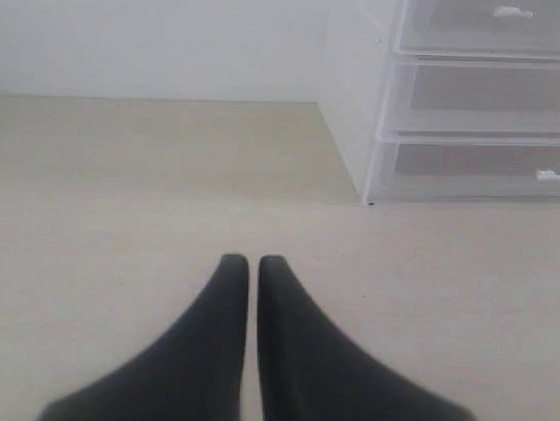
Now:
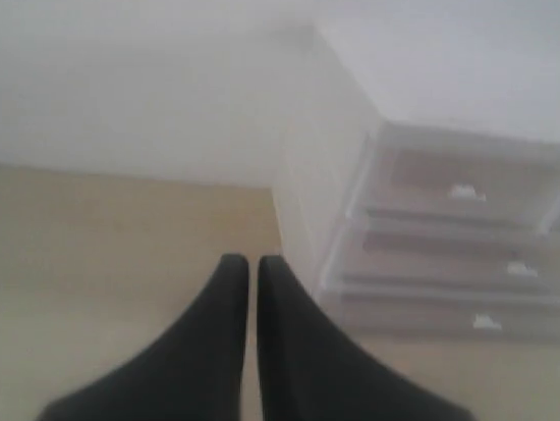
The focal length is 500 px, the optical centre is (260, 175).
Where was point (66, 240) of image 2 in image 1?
[126, 148]
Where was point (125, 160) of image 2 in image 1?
[172, 86]
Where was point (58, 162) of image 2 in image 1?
[110, 95]
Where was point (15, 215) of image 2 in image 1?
[77, 135]
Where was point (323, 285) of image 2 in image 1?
[380, 139]
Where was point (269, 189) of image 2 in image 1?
[312, 102]
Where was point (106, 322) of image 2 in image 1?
[172, 199]
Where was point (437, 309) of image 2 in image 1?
[495, 161]
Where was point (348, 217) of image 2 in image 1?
[395, 55]
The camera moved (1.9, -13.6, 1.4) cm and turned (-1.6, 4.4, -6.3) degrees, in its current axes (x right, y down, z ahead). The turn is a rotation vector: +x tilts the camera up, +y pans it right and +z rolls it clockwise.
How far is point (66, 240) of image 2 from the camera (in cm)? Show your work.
Match in image 1: (126, 148)
Lens distortion: small
Corrected for the turn = (126, 148) rotated by (1.6, -4.4, 6.3) degrees = (88, 116)
Shift in y = 116 − 240 = -124 px
Pixels from centre = 116 − 175 = -59 px
Depth = (focal length × move down − pixels from centre × move ahead) ÷ shift = (500 × (-13.6) − (-59) × 1.4) ÷ (-124) = (-6800 − (-82.6)) ÷ (-124) = -6717.4 ÷ (-124) = 54.2 cm
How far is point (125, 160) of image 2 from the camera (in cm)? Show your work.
Match in image 1: (172, 86)
Lens distortion: small
Corrected for the turn = (172, 86) rotated by (1.6, -4.4, 6.3) degrees = (143, 59)
Shift in y = 59 − 160 = -101 px
Pixels from centre = 59 − 175 = -116 px
Depth = (focal length × move down − pixels from centre × move ahead) ÷ shift = (500 × (-13.6) − (-116) × 1.4) ÷ (-101) = (-6800 − (-162.4)) ÷ (-101) = -6637.6 ÷ (-101) = 65.7 cm
